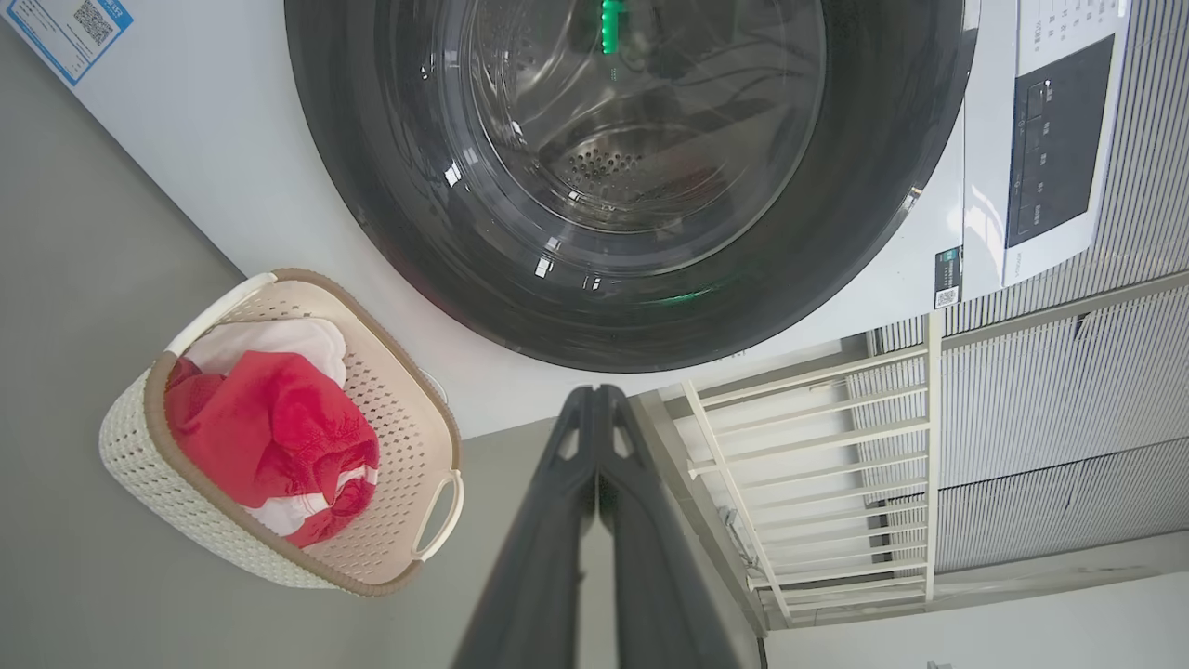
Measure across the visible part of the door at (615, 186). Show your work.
Actual size ≈ 47.8 cm
Edge pixels: (335, 186), (926, 186)
Size in pixels = 926 − 335 = 591 px
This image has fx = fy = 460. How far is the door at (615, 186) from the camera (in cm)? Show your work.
Distance from the camera = focal length × actual size ÷ size in pixels = 460 × 47.8 ÷ 591 = 37.2 cm
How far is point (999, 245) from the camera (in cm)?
40.7
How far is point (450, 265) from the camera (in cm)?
42.2
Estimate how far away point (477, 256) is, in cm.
42.3
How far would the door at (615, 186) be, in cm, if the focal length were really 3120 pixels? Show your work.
Distance from the camera = focal length × actual size ÷ size in pixels = 3120 × 47.8 ÷ 591 = 252.3 cm
